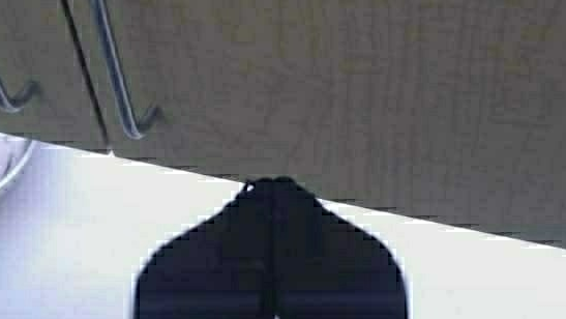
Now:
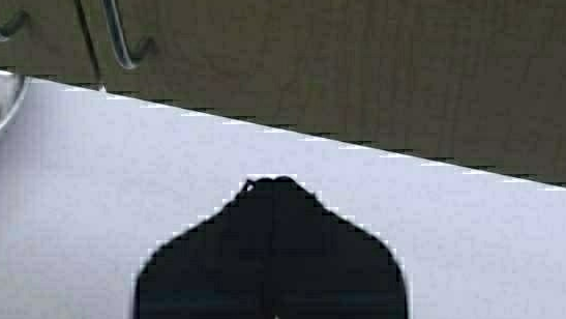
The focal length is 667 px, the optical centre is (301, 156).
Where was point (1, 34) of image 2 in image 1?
[10, 104]
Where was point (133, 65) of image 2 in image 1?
[140, 133]
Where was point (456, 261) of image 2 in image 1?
[465, 308]
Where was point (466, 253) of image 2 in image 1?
[474, 299]
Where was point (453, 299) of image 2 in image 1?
out of view
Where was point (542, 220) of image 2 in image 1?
[550, 264]
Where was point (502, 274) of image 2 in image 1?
out of view
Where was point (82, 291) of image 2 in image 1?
out of view
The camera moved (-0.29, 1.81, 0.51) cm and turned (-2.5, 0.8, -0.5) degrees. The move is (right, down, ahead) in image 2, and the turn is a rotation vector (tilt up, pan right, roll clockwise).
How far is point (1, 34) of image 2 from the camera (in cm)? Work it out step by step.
Match in image 1: (10, 104)
Lens distortion: small
Corrected for the turn = (10, 104) rotated by (2.5, -0.8, 0.5) degrees = (-2, 72)
Shift in y = 72 - 34 = 38 px
Pixels from centre = 72 - 156 = -84 px
Depth = (focal length * move down - pixels from centre * move ahead) / shift = (667 * 1.81 - (-84) * 0.51) / 38 = (1207.27 - (-42.84)) / 38 = 1250.11 / 38 = 32.9 cm
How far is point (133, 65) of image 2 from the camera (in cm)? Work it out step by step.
Match in image 1: (140, 133)
Lens distortion: small
Corrected for the turn = (140, 133) rotated by (2.5, -0.8, 0.5) degrees = (130, 102)
Shift in y = 102 - 65 = 37 px
Pixels from centre = 102 - 156 = -54 px
Depth = (focal length * move down - pixels from centre * move ahead) / shift = (667 * 1.81 - (-54) * 0.51) / 37 = (1207.27 - (-27.54)) / 37 = 1234.81 / 37 = 33.4 cm
